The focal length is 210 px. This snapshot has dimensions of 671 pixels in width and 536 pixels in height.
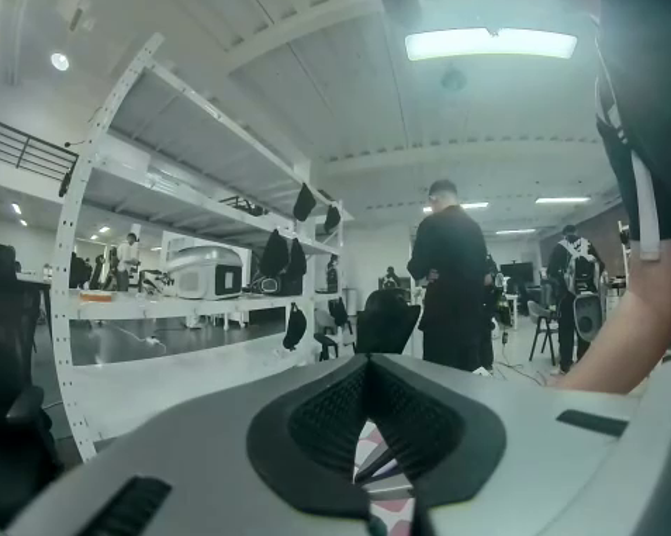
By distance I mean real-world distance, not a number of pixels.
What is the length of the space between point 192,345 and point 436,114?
4.338 m

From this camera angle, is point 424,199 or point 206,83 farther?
point 424,199

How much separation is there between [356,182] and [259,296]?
9.257 feet

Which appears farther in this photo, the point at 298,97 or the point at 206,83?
the point at 298,97

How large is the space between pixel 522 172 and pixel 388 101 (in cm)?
270.3

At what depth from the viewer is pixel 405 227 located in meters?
5.184

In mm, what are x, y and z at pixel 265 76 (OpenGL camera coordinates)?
(-689, 1719, -1487)

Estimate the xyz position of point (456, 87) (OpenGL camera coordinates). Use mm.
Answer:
(860, 1326, -1099)

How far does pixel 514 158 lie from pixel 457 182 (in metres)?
1.155

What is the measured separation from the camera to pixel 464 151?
2.259m

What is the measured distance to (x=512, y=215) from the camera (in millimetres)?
4435

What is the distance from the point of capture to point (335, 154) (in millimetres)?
2793

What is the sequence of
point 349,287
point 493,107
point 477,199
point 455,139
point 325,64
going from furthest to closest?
point 349,287
point 477,199
point 455,139
point 493,107
point 325,64

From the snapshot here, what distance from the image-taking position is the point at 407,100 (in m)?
1.727

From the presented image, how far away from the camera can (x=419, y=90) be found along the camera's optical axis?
5.164ft

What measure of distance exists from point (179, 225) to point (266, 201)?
91.1 centimetres

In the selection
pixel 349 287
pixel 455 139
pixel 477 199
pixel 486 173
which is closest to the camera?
pixel 455 139

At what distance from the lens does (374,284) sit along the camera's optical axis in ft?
18.007

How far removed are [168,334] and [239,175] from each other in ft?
10.455

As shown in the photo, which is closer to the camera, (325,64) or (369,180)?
(325,64)

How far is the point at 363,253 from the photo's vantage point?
5.579m

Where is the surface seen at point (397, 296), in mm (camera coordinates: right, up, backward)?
(392, -183, -1313)

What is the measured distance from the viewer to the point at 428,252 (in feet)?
3.342
